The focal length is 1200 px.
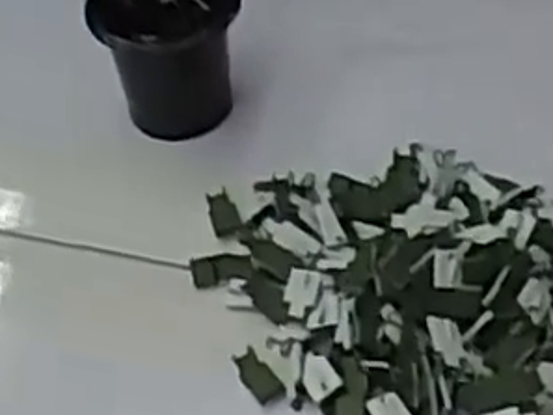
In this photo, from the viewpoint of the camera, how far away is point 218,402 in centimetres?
26.0

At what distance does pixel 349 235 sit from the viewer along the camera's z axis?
0.908 ft

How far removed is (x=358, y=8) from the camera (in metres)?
0.367

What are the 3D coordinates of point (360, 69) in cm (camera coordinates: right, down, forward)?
(2.6, -4.3, 37.5)

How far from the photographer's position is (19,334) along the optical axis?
0.906 feet

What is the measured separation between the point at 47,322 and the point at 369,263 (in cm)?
7.6

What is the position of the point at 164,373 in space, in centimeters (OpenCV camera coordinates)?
(-2.5, 3.7, 26.5)

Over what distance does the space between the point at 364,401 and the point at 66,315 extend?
0.244ft

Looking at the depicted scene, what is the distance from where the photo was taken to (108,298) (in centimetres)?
28.2

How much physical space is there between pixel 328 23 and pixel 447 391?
15.5cm

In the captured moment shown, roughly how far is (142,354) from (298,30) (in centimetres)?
13.8

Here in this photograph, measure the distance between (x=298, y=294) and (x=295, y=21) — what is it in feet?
0.417

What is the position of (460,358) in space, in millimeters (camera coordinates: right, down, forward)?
(38, 31, 252)

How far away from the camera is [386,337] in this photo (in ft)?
0.851

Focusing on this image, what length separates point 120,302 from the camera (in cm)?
28.2

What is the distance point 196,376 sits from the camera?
264mm

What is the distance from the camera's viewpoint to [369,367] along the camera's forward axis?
0.255m

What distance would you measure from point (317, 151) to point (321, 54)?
34 mm
